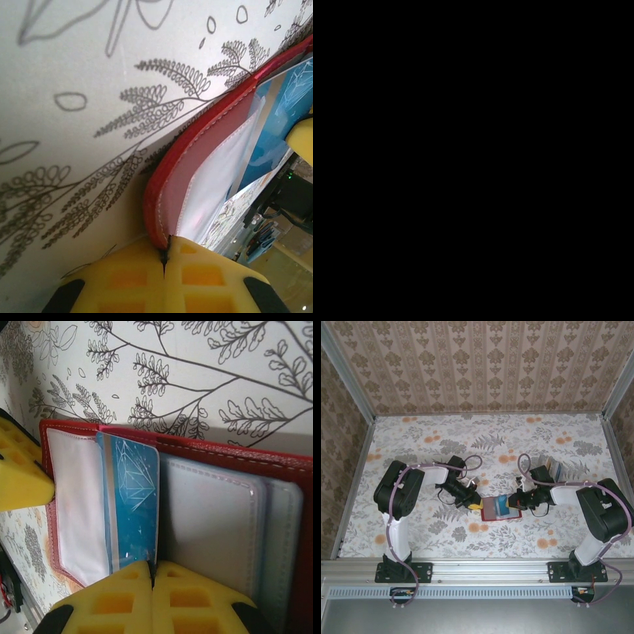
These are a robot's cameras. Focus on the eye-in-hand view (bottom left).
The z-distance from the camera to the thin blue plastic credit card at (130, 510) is 0.101 meters.
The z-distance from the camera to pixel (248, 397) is 0.066 meters.
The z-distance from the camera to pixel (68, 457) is 0.138 meters.
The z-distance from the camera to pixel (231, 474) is 0.070 meters.
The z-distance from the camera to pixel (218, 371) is 0.071 meters.
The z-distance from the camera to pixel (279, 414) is 0.062 meters.
